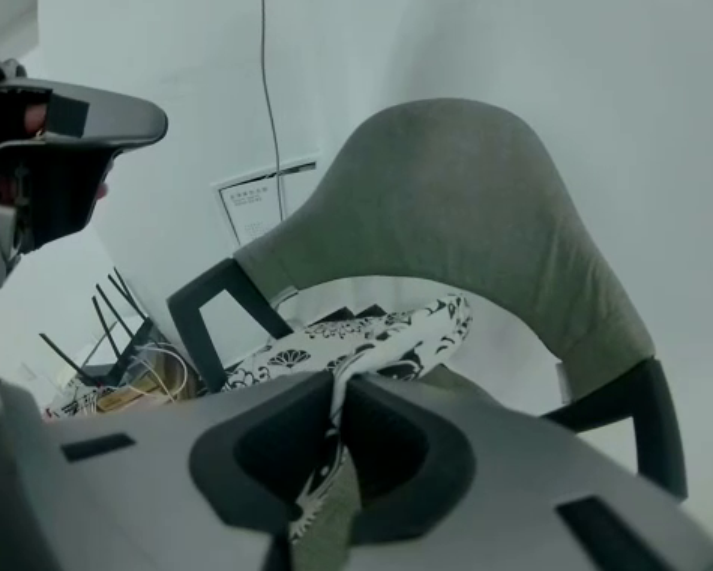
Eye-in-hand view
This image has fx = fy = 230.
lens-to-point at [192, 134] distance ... 37.9 cm
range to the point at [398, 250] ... 34.6 cm
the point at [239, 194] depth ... 51.2 cm
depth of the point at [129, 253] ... 41.0 cm
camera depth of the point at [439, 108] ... 24.4 cm
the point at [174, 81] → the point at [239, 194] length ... 32.2 cm
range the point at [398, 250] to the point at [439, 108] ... 21.0 cm
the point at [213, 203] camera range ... 49.3 cm
